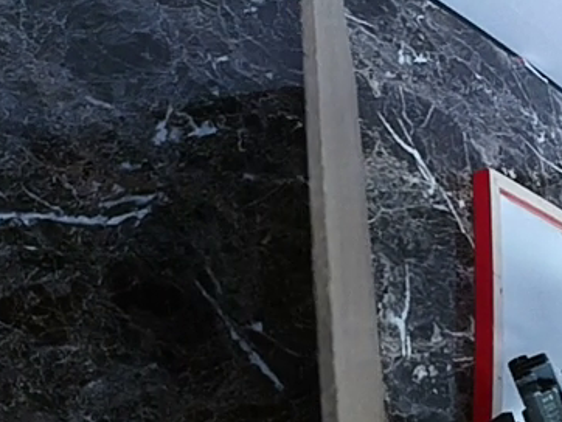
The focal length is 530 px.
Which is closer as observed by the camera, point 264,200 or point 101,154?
point 101,154

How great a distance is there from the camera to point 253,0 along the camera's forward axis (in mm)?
375

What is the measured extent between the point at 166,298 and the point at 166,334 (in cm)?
1.9

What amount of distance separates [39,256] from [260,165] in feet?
0.494

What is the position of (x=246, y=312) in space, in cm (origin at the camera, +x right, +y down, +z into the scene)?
(-2.1, 5.9, 30.9)

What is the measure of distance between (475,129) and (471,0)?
16.6 centimetres

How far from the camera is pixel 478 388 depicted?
0.402 meters

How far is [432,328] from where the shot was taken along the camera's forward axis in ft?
1.293

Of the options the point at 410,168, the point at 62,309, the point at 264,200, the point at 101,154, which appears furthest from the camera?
the point at 410,168

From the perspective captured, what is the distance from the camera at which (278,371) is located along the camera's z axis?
0.310m

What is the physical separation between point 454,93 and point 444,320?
0.224 m

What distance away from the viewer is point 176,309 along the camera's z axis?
0.285m

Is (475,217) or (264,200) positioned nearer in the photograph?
(264,200)

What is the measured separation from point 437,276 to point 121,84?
0.909 feet

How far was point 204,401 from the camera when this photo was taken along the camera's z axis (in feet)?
0.916

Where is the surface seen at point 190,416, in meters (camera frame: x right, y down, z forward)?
(-0.051, 0.111, 0.273)

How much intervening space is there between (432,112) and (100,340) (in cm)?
34.6

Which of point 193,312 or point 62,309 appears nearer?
point 62,309

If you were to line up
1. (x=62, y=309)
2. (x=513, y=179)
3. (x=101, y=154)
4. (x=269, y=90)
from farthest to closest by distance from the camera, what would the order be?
(x=513, y=179) → (x=269, y=90) → (x=101, y=154) → (x=62, y=309)

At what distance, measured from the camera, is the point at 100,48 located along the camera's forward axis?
0.297 meters

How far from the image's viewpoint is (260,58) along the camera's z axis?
365 mm

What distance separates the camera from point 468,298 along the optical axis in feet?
1.408

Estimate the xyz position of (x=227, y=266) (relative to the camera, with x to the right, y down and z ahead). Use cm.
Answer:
(-3.1, 3.2, 31.0)
